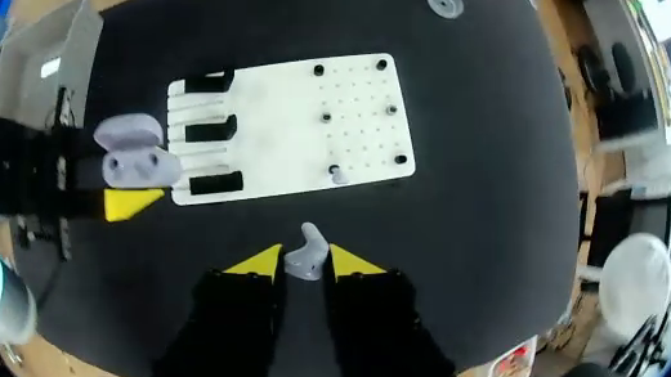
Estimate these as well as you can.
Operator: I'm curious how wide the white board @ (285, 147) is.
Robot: 6.2 inches
